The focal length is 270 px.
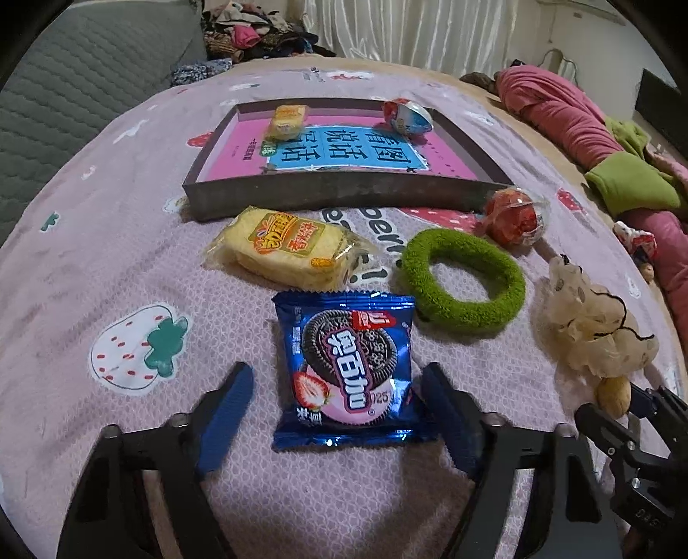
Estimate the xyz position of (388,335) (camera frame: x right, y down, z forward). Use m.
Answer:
(0.021, 0.018, 0.112)

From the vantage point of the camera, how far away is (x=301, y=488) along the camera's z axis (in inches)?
3.45

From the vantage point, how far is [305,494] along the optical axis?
0.086 meters

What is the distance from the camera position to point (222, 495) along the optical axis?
0.081m

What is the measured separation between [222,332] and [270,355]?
3.0cm

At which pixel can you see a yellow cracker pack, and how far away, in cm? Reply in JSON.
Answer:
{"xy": [288, 247], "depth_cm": 14.5}

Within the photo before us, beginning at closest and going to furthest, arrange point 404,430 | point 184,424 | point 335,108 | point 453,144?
point 184,424, point 404,430, point 453,144, point 335,108

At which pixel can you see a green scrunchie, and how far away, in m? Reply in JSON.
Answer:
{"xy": [462, 284], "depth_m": 0.157}

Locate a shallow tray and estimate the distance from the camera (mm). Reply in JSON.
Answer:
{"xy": [336, 200], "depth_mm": 205}

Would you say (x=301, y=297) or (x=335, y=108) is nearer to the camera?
(x=301, y=297)

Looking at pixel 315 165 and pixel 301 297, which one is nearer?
pixel 301 297

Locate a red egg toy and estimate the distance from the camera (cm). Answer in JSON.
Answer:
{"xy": [516, 217], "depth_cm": 16.0}

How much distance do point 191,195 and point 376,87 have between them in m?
0.512

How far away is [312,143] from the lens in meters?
0.268

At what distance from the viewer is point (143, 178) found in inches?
8.76

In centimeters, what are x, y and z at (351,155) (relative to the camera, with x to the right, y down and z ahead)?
(1.2, -14.7, 25.4)

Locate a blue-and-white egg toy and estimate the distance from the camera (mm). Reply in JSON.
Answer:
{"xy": [406, 116], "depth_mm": 268}

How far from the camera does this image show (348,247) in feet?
0.488

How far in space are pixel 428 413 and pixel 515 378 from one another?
60mm

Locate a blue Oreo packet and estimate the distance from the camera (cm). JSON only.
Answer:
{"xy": [344, 366], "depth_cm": 10.5}

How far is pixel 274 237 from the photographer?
150mm

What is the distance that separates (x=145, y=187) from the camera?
0.698ft

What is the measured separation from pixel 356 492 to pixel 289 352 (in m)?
0.067
